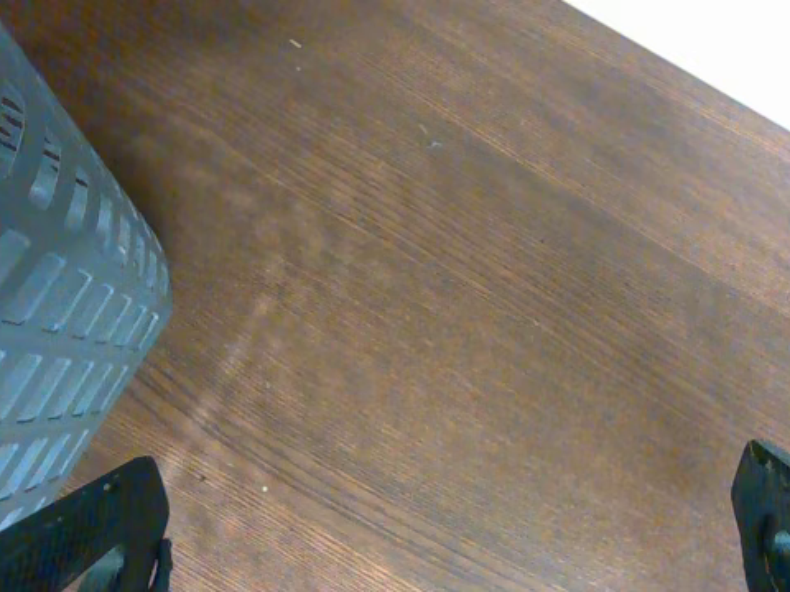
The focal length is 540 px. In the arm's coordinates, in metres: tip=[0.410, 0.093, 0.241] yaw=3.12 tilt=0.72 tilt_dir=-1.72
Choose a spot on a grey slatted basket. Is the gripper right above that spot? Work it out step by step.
Grey slatted basket: pixel (38, 273)
Spot straight below the gripper: (388, 448)
Offset right in the image: about -0.125 m
Offset up in the image: about 0.059 m
Image right, in the arm's axes = (cos(yaw), sin(yaw)) = (cos(3.12), sin(3.12)) = (-1.000, 0.022)
Image up, in the arm's axes = (-sin(yaw), cos(yaw)) = (-0.022, -1.000)
Move = offset right * image right + offset up * image up = -0.125 * (-1.000, 0.022) + 0.059 * (-0.022, -1.000) = (0.124, -0.062) m
Target = tip + move = (0.410, 0.093) + (0.124, -0.062) = (0.534, 0.031) m
Distance to move = sqrt(0.124^2 + (-0.062)^2) = 0.139 m
Lined up (within 0.02 m)? 0.139 >= 0.02, so no
